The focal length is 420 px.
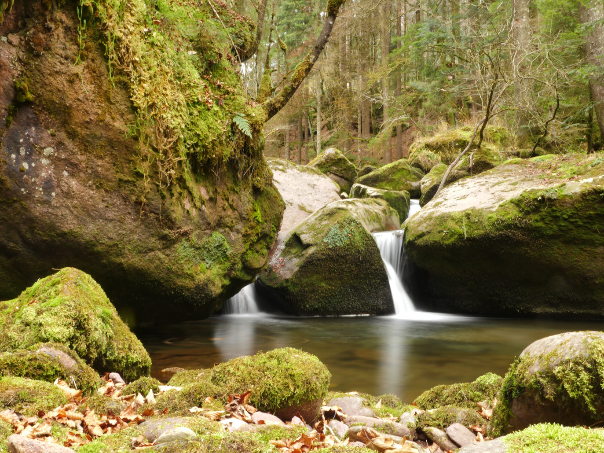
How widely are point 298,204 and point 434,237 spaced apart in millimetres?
6658

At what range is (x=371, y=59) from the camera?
27819mm

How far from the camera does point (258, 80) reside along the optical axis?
10.9 metres

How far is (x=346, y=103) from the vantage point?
92.3 feet

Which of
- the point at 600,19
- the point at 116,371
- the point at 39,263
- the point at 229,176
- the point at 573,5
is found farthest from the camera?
the point at 573,5

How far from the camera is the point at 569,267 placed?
8.33 m

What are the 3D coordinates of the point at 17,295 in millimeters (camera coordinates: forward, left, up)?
(4854, 3274, -795)

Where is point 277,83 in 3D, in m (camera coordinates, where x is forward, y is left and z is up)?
(8.23, 0.47, 2.78)

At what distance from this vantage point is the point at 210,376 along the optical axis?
135 inches

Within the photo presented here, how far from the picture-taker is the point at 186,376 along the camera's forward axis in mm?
3902

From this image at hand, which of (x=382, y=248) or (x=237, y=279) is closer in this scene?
(x=237, y=279)

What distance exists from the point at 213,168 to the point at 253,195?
1.04 metres

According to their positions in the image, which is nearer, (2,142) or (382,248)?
(2,142)

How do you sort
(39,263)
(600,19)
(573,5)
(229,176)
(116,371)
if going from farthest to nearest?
(573,5) → (600,19) → (229,176) → (39,263) → (116,371)

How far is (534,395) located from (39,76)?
5222mm

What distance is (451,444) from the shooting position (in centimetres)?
288

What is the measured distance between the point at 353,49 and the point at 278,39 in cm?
2163

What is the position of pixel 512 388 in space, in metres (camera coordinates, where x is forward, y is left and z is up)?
(2.65, -1.32, -1.01)

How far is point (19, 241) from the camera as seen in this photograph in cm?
457

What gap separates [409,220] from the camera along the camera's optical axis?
410 inches

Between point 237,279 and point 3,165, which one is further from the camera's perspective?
point 237,279

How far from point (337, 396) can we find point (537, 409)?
6.29 feet

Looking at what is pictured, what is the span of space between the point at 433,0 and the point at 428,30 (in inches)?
252
